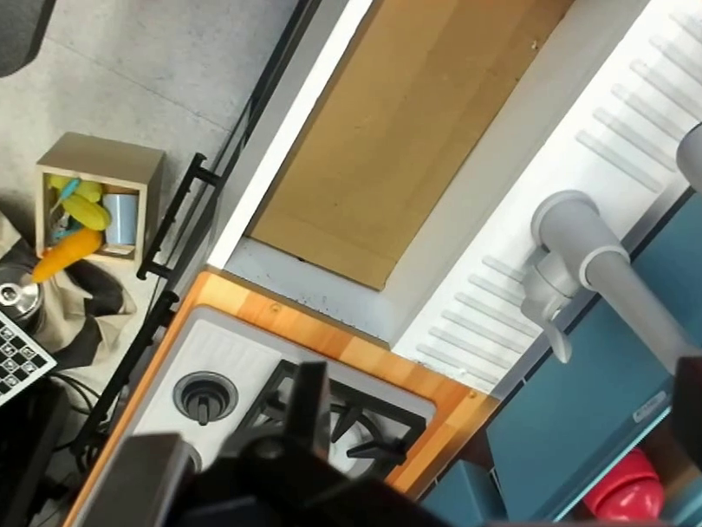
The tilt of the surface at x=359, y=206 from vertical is 83 deg.
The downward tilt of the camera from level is 62 deg.
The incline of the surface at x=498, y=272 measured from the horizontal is 0 deg.
